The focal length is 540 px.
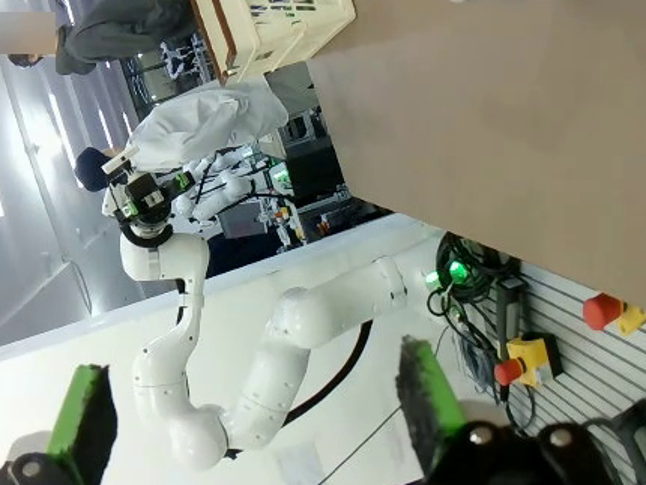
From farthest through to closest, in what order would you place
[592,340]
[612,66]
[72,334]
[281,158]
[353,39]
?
[281,158]
[72,334]
[353,39]
[592,340]
[612,66]

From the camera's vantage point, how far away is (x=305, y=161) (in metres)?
3.08

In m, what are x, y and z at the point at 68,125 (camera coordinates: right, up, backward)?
(-2.668, 1.229, -5.114)

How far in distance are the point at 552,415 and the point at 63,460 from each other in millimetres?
945

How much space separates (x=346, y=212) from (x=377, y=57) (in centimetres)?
286.4

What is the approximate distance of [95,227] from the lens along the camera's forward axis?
5.00 metres

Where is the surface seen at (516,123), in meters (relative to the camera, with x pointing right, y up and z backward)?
(0.192, 0.114, -0.498)

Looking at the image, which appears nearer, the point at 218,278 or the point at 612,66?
the point at 612,66

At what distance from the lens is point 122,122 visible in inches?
267.87

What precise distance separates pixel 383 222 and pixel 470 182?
1.57 m

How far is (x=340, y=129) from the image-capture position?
1.10m

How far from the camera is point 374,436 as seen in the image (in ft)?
7.24

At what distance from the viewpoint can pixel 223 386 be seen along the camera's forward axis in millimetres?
2017

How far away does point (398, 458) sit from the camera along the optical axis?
7.143 feet

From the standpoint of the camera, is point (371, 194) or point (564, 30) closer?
point (564, 30)

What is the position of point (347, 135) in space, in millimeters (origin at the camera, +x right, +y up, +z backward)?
(52, 216, -1076)

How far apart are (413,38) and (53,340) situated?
1888 mm

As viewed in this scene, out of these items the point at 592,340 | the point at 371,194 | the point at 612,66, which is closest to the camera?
the point at 612,66

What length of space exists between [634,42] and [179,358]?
0.95m

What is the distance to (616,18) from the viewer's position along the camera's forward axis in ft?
1.03

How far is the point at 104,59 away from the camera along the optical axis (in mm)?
1837

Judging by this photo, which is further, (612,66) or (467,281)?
(467,281)

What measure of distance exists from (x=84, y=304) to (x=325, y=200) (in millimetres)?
2131
